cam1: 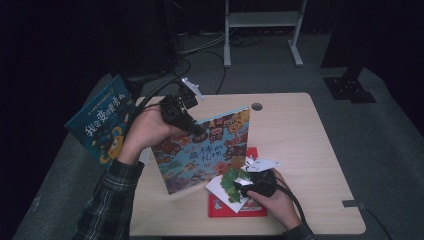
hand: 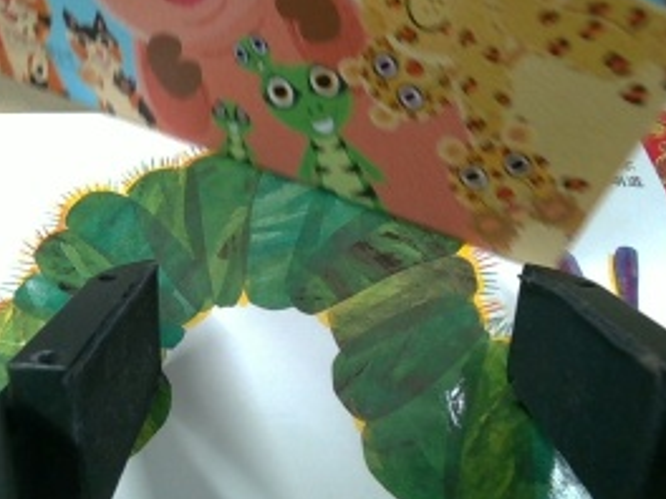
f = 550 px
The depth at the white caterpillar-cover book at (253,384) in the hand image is 10.2 cm.
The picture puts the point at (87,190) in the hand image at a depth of 12.5 cm.
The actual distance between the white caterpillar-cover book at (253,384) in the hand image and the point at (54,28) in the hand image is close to 9.9 cm.
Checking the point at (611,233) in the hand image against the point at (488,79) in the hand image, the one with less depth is the point at (488,79) in the hand image.
